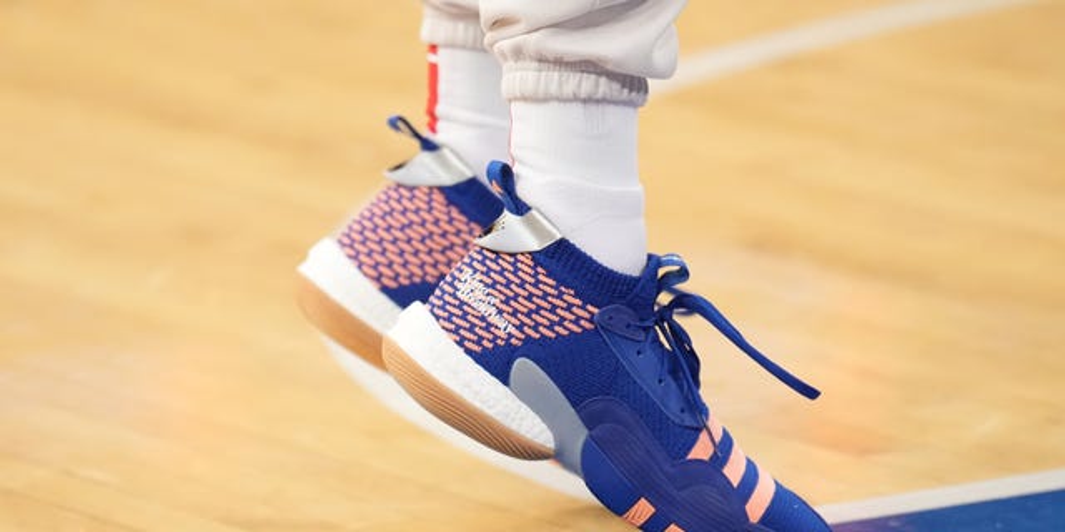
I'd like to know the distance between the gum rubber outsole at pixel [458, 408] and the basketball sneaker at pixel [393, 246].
0.7 feet.

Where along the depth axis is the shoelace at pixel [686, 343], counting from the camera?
5.8 feet.

